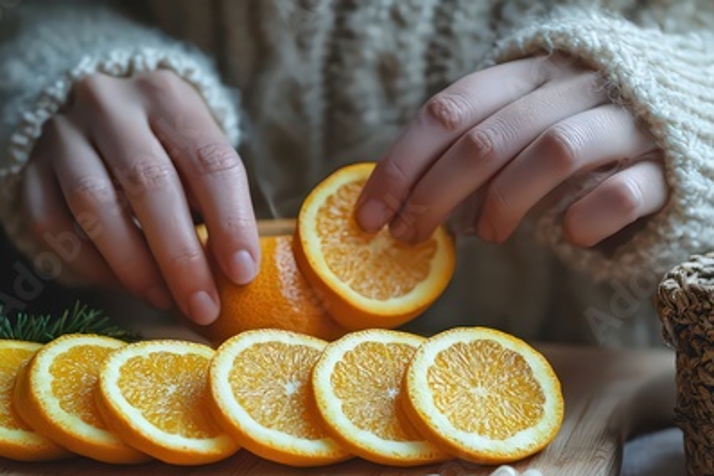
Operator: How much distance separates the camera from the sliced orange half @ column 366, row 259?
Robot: 32.2 inches.
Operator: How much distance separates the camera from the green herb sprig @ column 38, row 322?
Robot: 32.0 inches.
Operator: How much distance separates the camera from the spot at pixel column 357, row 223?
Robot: 32.2 inches.
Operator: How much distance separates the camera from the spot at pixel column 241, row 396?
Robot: 28.6 inches.
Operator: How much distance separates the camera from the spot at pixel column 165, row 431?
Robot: 28.2 inches.
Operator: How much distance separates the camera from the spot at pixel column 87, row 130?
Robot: 33.1 inches.
